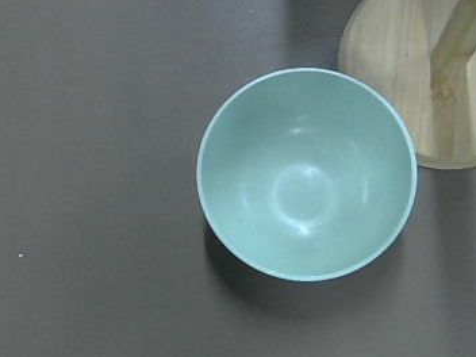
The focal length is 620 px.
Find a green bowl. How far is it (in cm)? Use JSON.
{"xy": [306, 160], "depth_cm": 42.9}
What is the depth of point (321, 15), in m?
0.461
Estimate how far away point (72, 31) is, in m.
0.470
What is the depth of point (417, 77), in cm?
43.6
